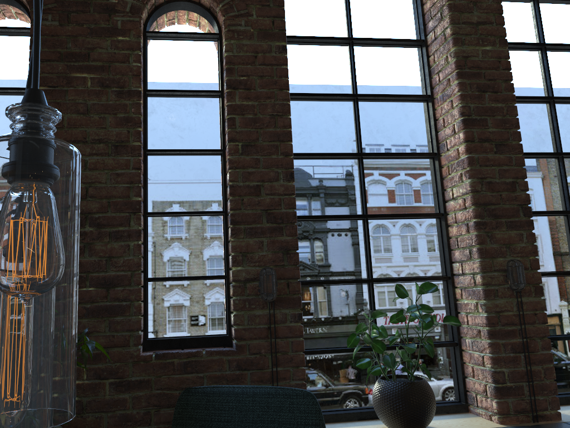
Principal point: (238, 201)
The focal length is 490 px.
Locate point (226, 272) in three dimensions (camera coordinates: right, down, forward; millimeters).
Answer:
(-54, 339, 2327)

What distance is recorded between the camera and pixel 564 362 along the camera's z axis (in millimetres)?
2653

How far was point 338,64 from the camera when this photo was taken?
281 cm

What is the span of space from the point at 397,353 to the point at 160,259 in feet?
4.32

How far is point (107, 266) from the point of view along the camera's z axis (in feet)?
7.12

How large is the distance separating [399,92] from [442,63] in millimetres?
267

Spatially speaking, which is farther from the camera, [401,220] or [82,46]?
[401,220]

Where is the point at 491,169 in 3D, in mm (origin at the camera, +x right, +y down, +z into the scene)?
(1280, -163, 2484)

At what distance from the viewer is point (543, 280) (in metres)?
2.72

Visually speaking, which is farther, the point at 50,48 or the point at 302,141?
the point at 302,141

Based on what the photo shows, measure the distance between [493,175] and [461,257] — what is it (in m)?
0.45

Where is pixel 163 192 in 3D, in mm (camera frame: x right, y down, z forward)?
(-365, -43, 2402)

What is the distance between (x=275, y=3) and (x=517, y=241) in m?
1.70

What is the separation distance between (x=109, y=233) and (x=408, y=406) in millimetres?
1527

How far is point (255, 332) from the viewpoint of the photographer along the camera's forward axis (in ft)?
7.19

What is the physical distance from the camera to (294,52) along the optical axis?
279 centimetres

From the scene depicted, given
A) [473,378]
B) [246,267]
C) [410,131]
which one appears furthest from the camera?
[410,131]

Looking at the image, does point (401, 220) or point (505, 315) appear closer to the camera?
point (505, 315)

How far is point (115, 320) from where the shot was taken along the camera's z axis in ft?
6.98

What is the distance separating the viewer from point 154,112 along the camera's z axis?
2468 mm

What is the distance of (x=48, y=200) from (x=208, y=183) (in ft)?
6.77

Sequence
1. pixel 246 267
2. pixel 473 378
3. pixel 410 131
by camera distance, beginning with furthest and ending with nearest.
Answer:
pixel 410 131 > pixel 473 378 > pixel 246 267

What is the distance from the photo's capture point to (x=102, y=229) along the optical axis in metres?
2.20
